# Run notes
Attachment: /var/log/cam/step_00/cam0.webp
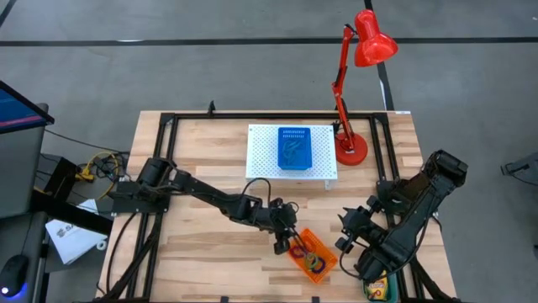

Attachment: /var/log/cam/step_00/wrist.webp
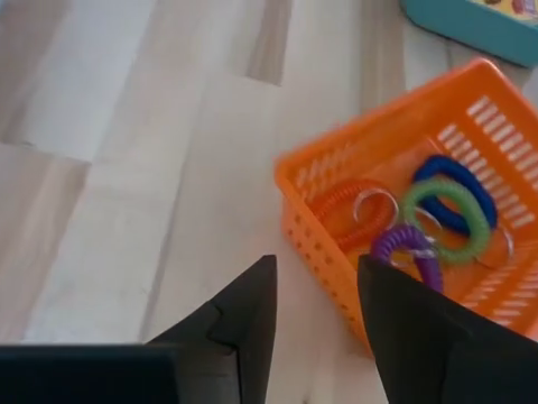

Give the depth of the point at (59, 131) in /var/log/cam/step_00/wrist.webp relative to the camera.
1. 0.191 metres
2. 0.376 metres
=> 1. 0.191 metres
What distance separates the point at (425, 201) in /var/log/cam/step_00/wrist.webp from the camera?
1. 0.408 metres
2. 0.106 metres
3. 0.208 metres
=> 3. 0.208 metres
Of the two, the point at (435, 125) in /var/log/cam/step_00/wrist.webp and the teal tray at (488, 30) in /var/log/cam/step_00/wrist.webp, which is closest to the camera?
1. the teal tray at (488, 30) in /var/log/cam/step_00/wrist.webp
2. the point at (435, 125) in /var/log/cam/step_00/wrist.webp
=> 2. the point at (435, 125) in /var/log/cam/step_00/wrist.webp
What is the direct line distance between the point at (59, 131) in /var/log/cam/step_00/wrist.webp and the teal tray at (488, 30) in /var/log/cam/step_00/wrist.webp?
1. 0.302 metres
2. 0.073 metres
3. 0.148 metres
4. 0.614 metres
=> 1. 0.302 metres
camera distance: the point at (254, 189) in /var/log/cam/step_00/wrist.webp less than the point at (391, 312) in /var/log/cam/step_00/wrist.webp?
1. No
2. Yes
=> 1. No
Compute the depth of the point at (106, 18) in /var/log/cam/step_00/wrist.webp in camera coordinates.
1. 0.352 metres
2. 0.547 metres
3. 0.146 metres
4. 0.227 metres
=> 4. 0.227 metres
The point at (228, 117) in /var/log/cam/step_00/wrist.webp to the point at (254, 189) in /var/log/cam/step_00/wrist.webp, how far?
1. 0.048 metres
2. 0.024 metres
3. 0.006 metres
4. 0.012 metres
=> 1. 0.048 metres
